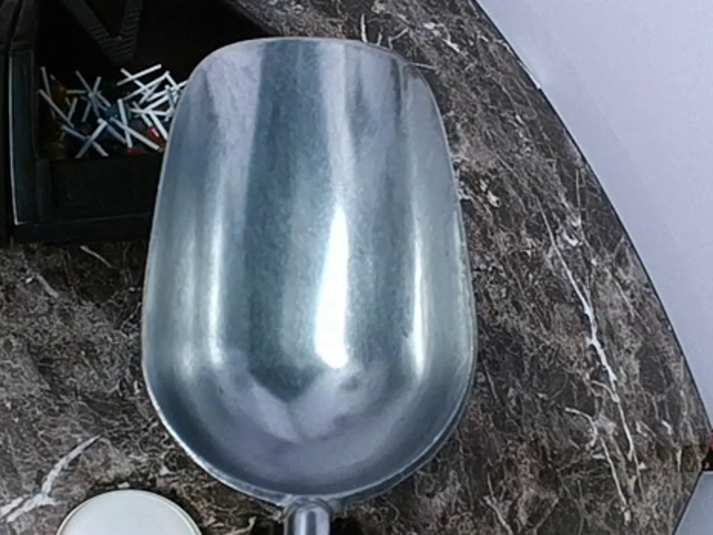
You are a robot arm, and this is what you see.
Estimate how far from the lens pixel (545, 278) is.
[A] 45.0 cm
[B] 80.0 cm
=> [A]
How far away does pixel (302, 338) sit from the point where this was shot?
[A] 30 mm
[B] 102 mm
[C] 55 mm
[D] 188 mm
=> [B]
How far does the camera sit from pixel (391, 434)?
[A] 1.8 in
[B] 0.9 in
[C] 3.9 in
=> [C]
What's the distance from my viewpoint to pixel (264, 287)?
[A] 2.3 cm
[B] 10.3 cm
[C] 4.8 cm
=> [B]
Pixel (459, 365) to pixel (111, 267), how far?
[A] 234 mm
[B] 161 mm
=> [A]
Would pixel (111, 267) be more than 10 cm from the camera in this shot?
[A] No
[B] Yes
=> [B]
